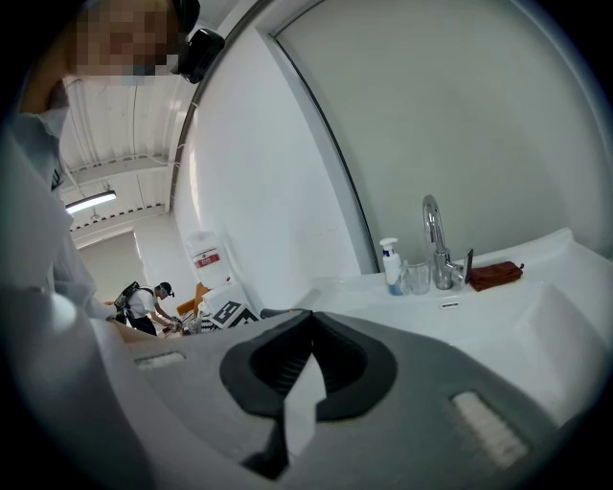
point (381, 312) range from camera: 363mm.
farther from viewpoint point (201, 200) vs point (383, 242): Point (201, 200).
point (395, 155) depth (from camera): 457mm.
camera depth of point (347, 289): 525mm.
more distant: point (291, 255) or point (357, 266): Point (291, 255).
